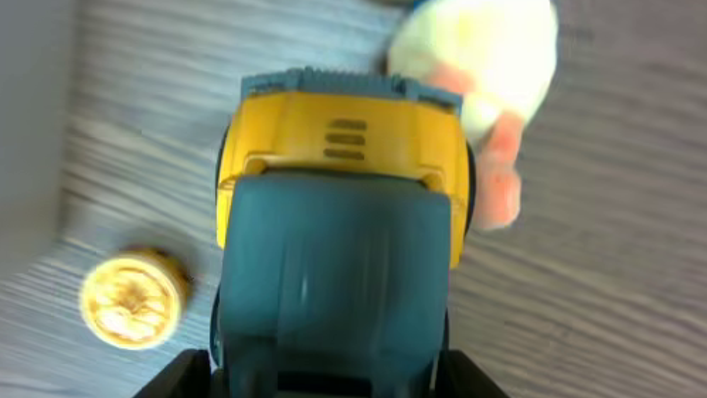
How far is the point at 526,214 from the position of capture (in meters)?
0.26

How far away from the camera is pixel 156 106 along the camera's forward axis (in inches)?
9.16

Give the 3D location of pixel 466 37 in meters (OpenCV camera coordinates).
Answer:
(0.043, -0.062, 0.180)

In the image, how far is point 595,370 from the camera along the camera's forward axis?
280 mm

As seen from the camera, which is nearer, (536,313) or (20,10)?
(20,10)

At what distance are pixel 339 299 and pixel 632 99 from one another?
0.24 meters

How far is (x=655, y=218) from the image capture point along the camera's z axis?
26.3cm

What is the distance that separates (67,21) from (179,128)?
71 millimetres

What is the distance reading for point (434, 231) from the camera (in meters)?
0.08

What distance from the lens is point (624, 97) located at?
248mm

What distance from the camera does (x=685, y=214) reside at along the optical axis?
0.864ft

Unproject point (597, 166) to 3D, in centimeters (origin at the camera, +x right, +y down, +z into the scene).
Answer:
(12.9, -1.7, 25.5)

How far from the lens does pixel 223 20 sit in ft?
0.74

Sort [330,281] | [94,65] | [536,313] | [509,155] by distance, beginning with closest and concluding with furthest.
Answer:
[330,281]
[509,155]
[94,65]
[536,313]

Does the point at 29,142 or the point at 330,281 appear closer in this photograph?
the point at 330,281

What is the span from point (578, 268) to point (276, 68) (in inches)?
7.82

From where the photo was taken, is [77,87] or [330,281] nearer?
[330,281]

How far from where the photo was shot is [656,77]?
0.811 feet

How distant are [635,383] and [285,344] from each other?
28.7cm

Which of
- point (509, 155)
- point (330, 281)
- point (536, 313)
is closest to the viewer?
point (330, 281)

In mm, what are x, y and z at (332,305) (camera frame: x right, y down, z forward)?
(-4, 18, 76)

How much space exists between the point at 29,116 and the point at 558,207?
0.27 metres
